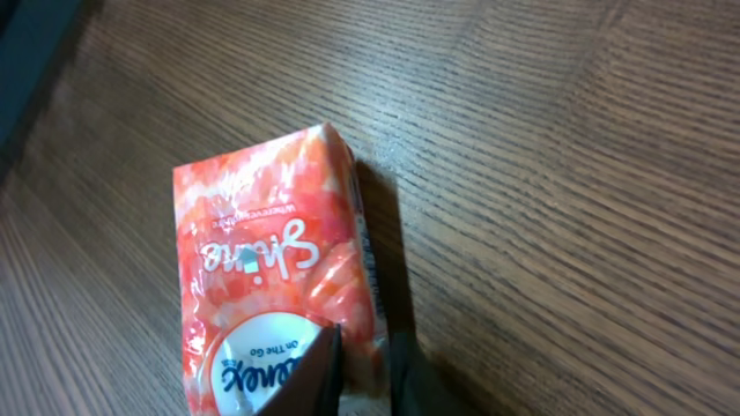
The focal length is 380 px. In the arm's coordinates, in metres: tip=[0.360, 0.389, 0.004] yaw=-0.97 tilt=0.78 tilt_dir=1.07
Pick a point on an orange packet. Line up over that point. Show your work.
Orange packet: at (275, 261)
Going straight down, the gripper lands at: (365, 344)
Error right in the image ≈ -0.020 m
Error up in the image ≈ 0.021 m
Image right, in the arm's axes = (cos(yaw), sin(yaw)) = (cos(-0.97), sin(-0.97)) = (0.565, -0.825)
Image up, in the arm's axes = (-sin(yaw), cos(yaw)) = (0.825, 0.565)
Move = error right · image right + error up · image up = -0.020 · (0.565, -0.825) + 0.021 · (0.825, 0.565) = (0.006, 0.028) m
Target = tip + move = (0.360, 0.389) + (0.006, 0.028) = (0.366, 0.417) m
Length of the move = √(0.006² + 0.028²) = 0.029 m
Already lined up (within 0.02 m)? 0.029 ≥ 0.02, so no
